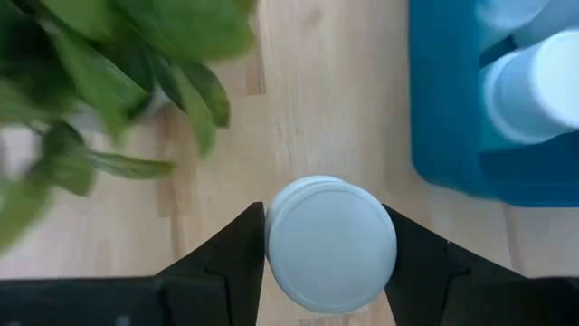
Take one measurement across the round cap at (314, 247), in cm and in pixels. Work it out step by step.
Physical span ≈ 3.5 cm
Endpoints: (268, 247), (395, 247)
Span in the image = 395 - 268 = 127 px
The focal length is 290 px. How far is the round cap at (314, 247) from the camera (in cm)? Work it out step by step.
Depth = focal length * physical span / span in the image = 290 * 3.5 / 127 = 8.0 cm
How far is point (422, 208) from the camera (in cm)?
16.9
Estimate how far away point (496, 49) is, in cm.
17.2
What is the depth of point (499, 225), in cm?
17.0
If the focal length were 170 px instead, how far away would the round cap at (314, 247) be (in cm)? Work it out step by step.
Depth = focal length * physical span / span in the image = 170 * 3.5 / 127 = 4.7 cm
